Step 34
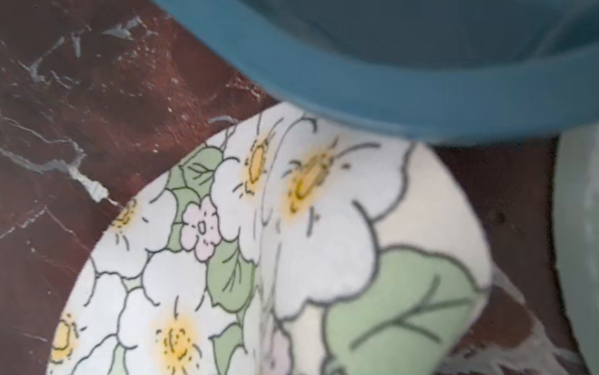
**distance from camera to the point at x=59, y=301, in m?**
Roughly 0.15 m

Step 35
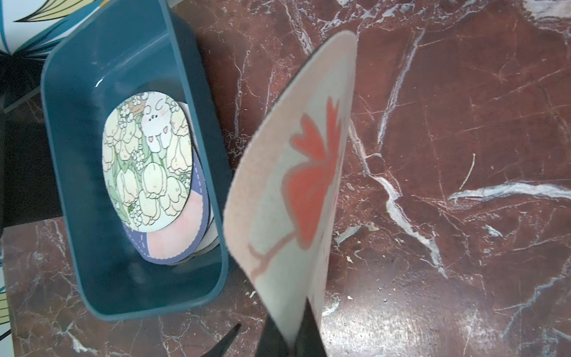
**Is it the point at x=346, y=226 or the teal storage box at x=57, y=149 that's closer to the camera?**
The point at x=346, y=226

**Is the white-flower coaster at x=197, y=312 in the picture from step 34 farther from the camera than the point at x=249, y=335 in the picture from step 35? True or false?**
False

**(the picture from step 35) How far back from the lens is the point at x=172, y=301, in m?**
Roughly 0.29 m

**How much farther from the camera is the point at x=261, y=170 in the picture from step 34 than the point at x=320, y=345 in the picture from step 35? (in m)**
0.06 m

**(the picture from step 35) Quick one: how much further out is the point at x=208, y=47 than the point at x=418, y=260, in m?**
Roughly 0.08 m

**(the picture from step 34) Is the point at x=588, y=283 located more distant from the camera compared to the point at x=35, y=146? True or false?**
False

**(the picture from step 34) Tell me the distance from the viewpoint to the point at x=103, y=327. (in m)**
Roughly 0.14 m

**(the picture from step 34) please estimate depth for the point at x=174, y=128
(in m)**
Roughly 0.15 m

